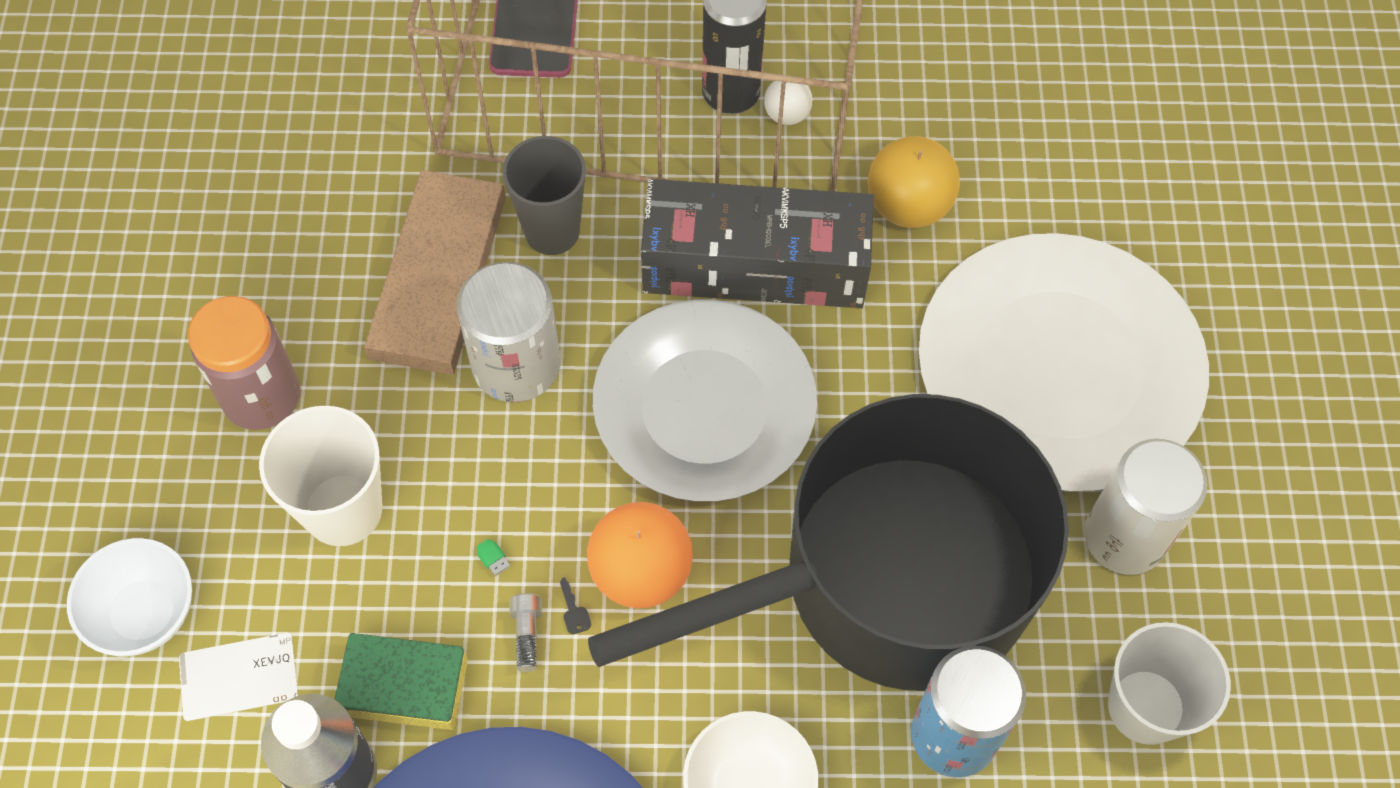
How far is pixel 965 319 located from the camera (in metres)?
1.427

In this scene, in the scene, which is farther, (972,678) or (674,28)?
(674,28)

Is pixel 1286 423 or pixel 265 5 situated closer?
pixel 1286 423

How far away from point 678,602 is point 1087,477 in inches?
13.52

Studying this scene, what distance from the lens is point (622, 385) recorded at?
1395 mm

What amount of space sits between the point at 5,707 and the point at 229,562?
19.4cm

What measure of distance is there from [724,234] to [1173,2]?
524 mm

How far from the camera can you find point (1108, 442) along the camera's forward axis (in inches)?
54.37

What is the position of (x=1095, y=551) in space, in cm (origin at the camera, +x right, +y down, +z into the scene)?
(31.1, 12.4, 133.3)

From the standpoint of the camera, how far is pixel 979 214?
148.5 cm

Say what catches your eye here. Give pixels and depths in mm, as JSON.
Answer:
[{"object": "bottle", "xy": [317, 745], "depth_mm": 1150}]

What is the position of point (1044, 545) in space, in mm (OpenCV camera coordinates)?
(263, 116, 1294)

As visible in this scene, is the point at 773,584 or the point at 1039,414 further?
the point at 1039,414

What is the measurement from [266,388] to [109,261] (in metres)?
0.236

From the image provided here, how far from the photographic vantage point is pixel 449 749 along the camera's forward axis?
1256mm

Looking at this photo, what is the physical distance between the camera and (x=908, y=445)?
1351 millimetres

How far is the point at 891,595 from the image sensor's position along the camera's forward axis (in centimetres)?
132.6

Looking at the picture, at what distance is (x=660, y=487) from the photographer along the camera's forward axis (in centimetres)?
134.7
